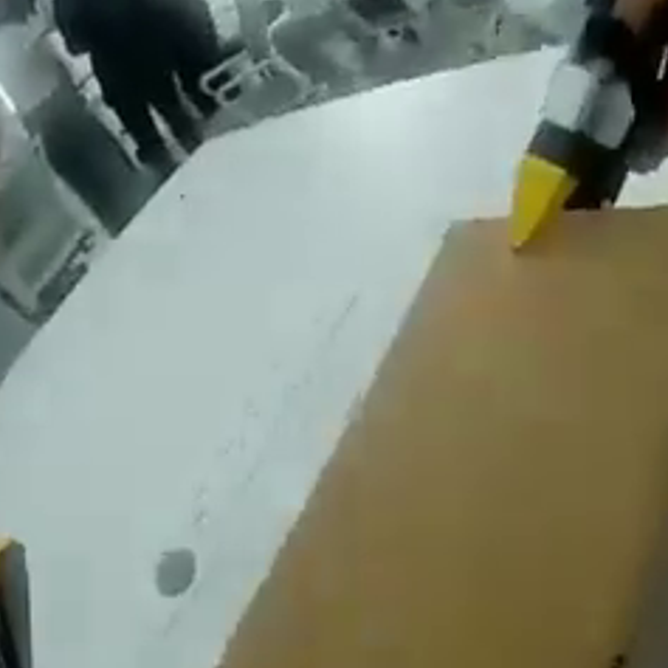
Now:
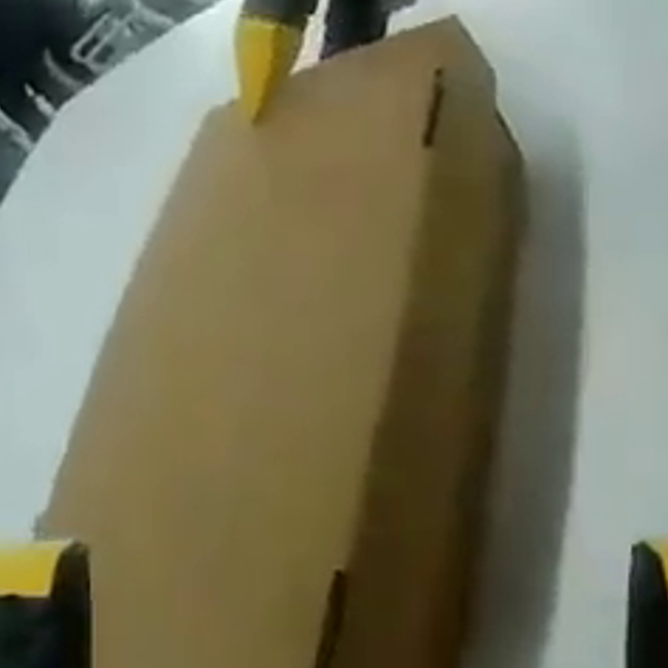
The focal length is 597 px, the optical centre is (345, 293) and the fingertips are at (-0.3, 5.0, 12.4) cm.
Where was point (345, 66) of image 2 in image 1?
[609, 223]
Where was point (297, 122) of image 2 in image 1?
[565, 263]
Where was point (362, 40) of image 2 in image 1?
[605, 194]
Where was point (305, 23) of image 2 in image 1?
[580, 175]
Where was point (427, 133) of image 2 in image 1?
out of view
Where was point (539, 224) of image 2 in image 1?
out of view
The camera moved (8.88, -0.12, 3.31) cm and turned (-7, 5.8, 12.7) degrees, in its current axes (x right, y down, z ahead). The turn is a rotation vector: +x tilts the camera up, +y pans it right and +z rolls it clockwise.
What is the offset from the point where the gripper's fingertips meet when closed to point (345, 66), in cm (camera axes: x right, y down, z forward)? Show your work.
Same point in image 1: (609, 223)
Lens distortion: too large to triangulate
Depth ≈ 25.1 cm
Right of the camera ≈ 0.0 cm
Down from the camera ≈ -10.1 cm
Offset = (right, down, depth) − fingertips = (0.0, -10.1, 25.1) − (-0.3, 5.0, 12.4) = (0.3, -15.1, 12.7) cm
Between the fingers? no
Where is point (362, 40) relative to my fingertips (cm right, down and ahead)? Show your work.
Same point in image 1: (605, 194)
Lens distortion: too large to triangulate
Depth ≈ 28.4 cm
Right of the camera ≈ 0.8 cm
Down from the camera ≈ -12.8 cm
Offset = (right, down, depth) − fingertips = (0.8, -12.8, 28.4) − (-0.3, 5.0, 12.4) = (1.1, -17.8, 16.0) cm
Between the fingers? no
